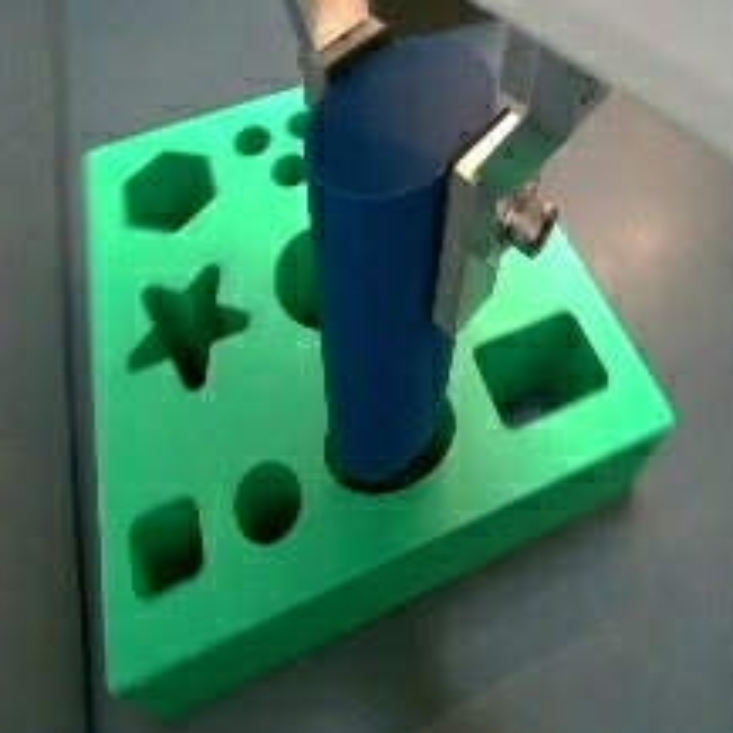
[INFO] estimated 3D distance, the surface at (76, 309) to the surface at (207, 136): 4.5 inches.
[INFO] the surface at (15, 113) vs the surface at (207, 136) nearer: The surface at (207, 136).
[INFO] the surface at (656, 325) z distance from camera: 12.1 inches.
